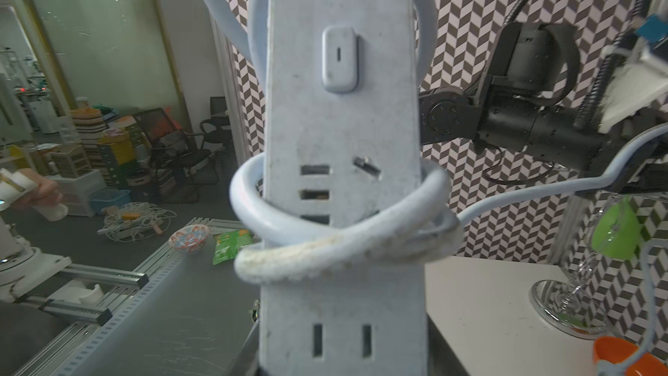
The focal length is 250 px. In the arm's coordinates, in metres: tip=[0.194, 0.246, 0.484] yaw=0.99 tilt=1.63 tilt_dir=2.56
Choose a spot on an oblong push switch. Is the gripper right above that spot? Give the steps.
Oblong push switch: at (339, 35)
Spot straight below the gripper: (333, 311)
Gap right in the picture ≈ -0.002 m
Gap up in the picture ≈ 0.013 m
Picture right, in the arm's axes = (cos(yaw), sin(yaw)) = (cos(0.99), sin(0.99)) = (0.549, 0.836)
Picture up, in the arm's axes = (-sin(yaw), cos(yaw)) = (-0.836, 0.549)
Move = gap right × picture right + gap up × picture up = -0.002 × (0.549, 0.836) + 0.013 × (-0.836, 0.549) = (-0.012, 0.005) m
New position = tip + move = (0.194, 0.246) + (-0.012, 0.005) = (0.182, 0.251) m
Length of the move = √((-0.012)² + 0.005²) = 0.013 m
Lined up (within 0.02 m)? 0.013 < 0.02, so yes
